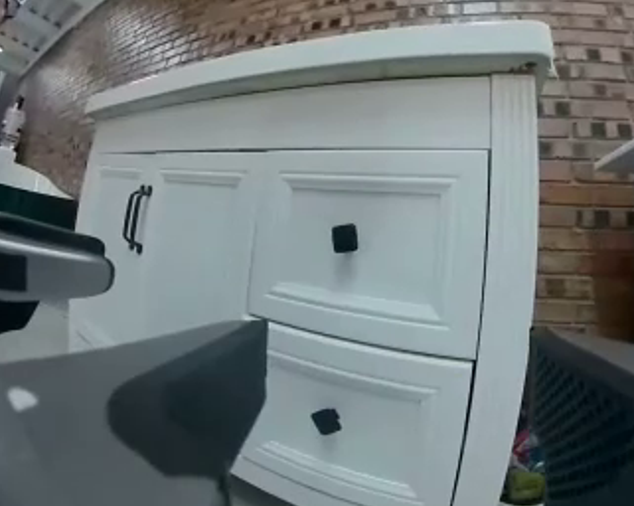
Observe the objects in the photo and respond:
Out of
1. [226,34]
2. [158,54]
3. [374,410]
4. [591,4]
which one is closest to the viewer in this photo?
[374,410]

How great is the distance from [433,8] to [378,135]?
2.443ft

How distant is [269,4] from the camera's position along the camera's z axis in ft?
3.29

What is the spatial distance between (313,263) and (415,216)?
0.443 ft

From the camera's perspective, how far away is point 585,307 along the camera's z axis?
54.2cm

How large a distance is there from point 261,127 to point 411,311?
0.31m

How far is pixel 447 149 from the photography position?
0.28m

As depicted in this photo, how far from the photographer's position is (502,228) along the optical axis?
25.0 centimetres

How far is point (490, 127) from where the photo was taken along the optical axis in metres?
0.25

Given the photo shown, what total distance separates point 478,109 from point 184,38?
1.67 meters

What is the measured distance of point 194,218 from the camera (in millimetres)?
471

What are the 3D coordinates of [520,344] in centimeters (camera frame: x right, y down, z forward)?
(18.8, 9.8, 24.6)

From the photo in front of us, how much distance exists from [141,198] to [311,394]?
1.449 ft

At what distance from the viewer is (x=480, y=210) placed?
260mm

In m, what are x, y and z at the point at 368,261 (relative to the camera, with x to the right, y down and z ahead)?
(0.055, 0.011, 0.328)

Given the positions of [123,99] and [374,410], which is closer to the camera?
[374,410]

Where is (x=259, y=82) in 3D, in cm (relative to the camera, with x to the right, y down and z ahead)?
(-8.9, -23.1, 37.7)

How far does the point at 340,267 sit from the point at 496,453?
26.4cm

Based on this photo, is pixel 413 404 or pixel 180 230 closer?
pixel 413 404

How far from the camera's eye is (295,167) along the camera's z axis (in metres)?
0.37

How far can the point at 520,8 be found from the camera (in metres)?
0.52

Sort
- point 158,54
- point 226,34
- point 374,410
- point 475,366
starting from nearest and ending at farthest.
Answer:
point 475,366 → point 374,410 → point 226,34 → point 158,54
